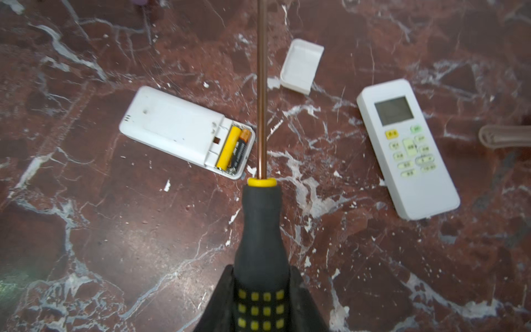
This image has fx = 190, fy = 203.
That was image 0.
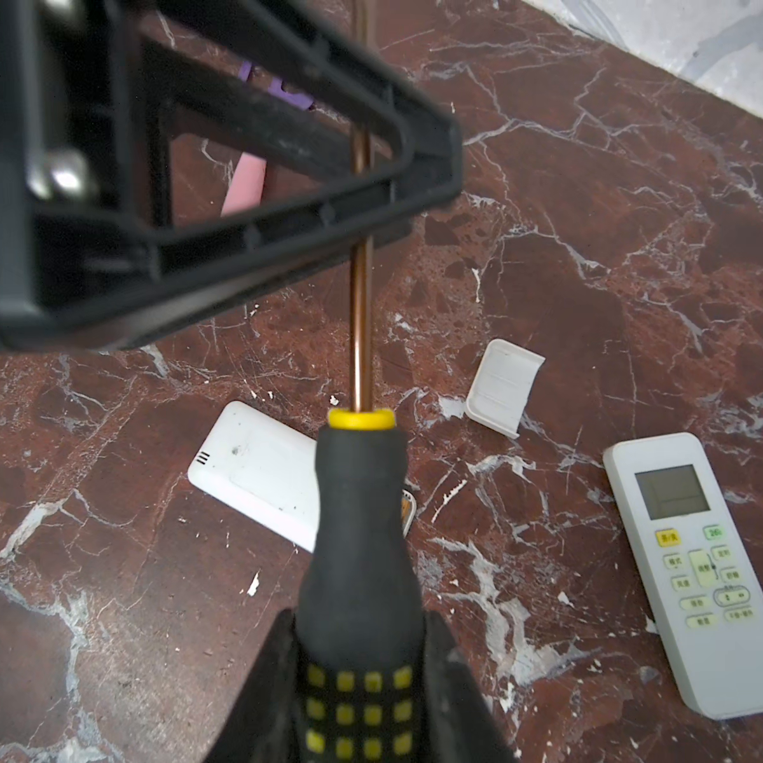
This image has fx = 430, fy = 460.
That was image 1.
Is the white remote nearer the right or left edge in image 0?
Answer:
left
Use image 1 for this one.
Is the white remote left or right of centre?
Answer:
right
